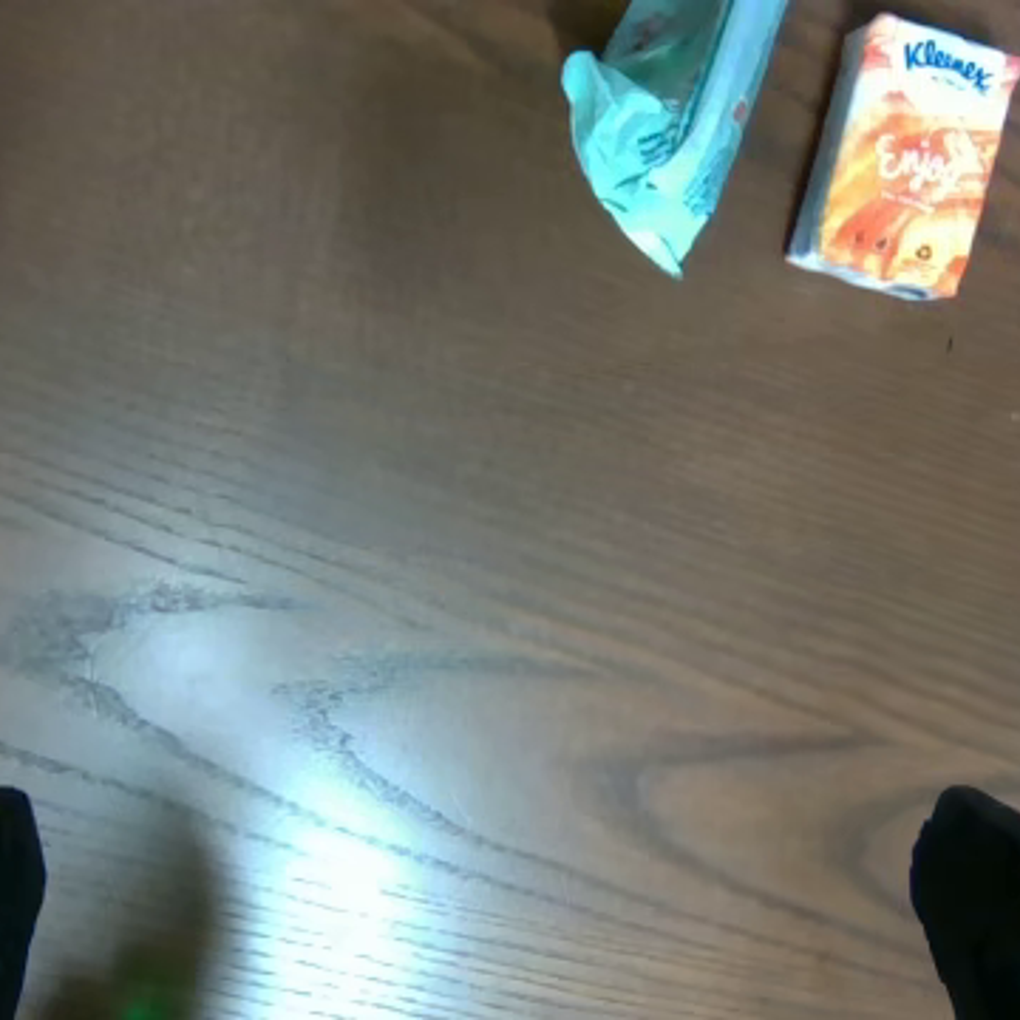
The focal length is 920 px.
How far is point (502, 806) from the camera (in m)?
0.332
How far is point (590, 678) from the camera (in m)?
0.327
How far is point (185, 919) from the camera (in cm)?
32.5
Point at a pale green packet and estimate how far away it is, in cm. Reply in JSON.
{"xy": [667, 94], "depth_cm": 26.5}
